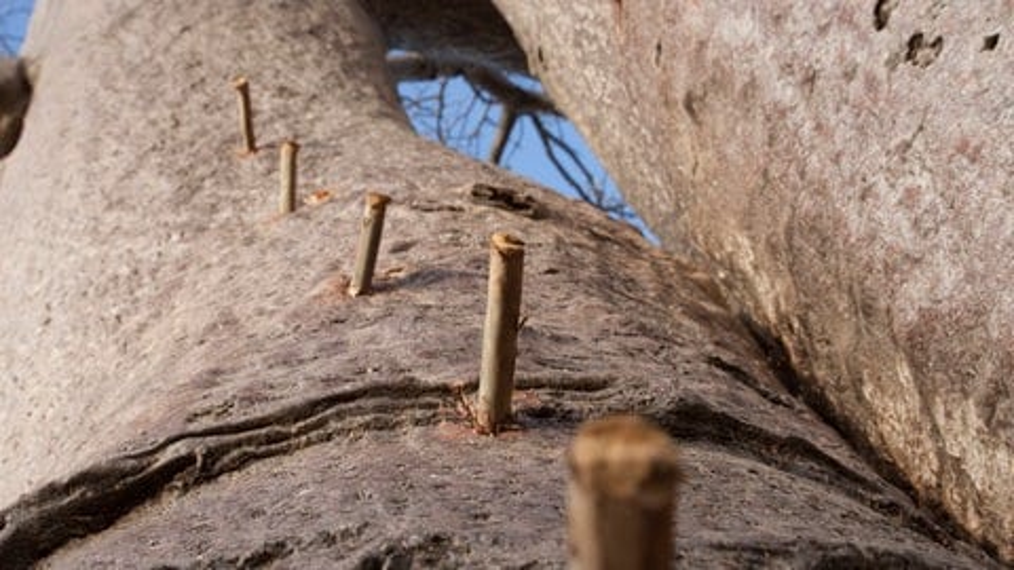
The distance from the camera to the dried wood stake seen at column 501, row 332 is 1.5 meters.
